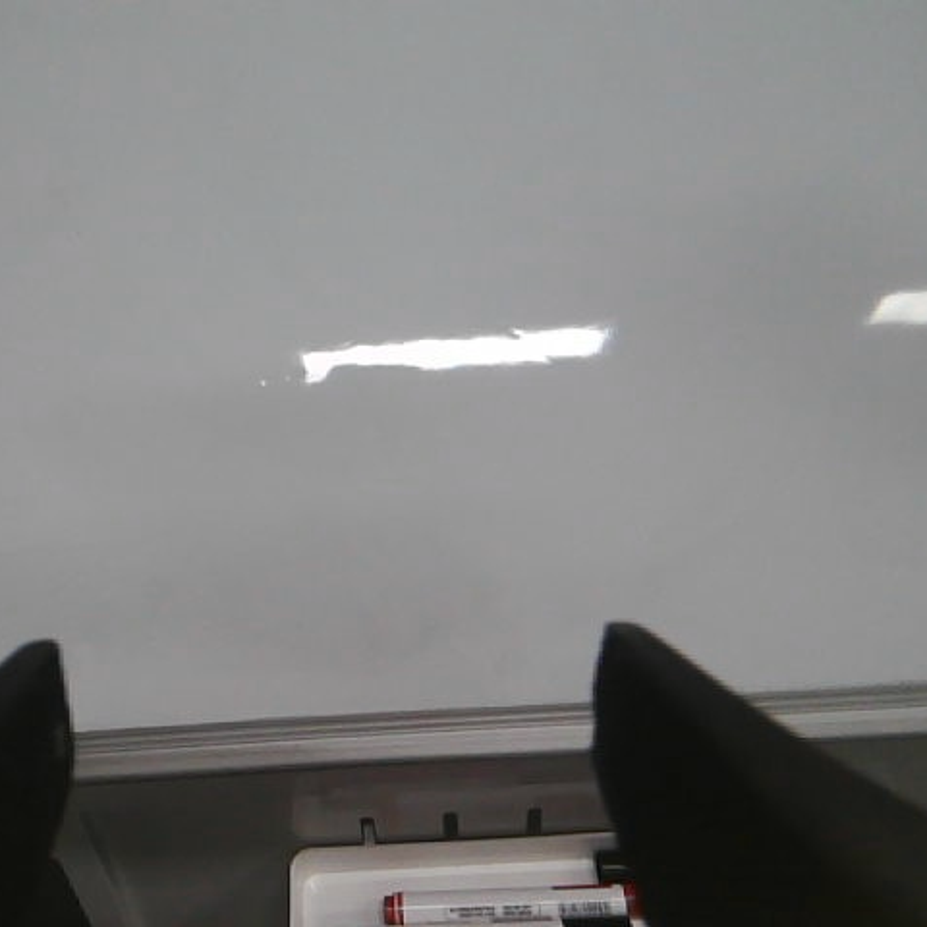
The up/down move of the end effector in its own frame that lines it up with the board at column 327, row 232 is 22 mm up.
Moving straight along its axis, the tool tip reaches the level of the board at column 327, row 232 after 246 mm.
